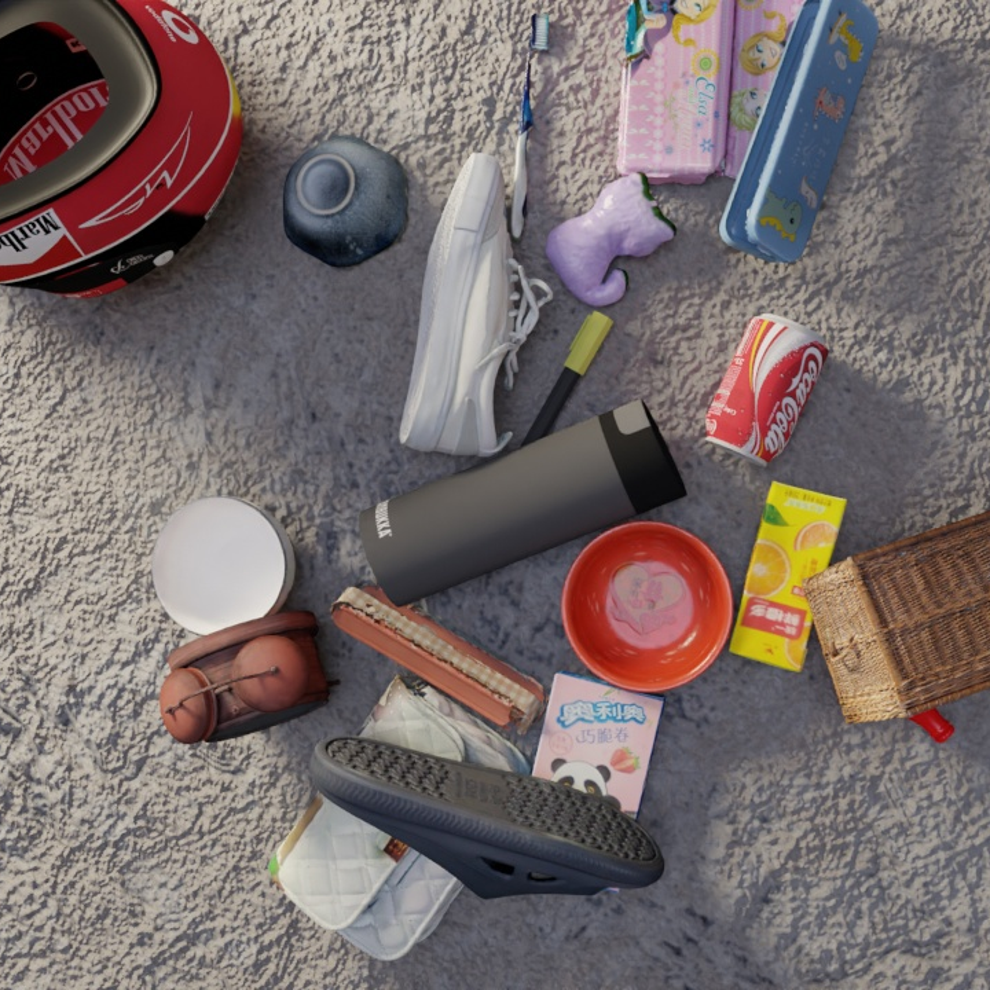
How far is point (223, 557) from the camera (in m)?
0.99
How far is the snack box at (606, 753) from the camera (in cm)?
98.2
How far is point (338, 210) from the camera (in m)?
1.00
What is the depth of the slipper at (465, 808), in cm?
89.9
